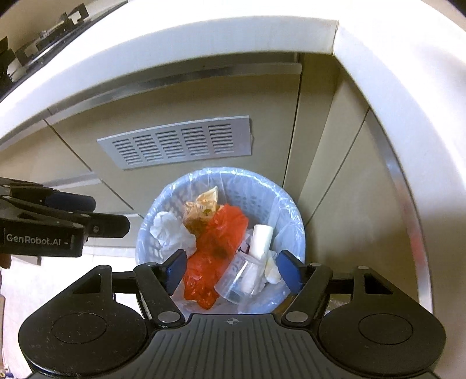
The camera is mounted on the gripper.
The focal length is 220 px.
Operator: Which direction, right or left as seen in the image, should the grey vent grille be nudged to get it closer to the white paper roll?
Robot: right
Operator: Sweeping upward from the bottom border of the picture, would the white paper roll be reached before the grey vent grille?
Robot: yes
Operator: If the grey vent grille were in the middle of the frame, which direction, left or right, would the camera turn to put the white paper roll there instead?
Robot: right
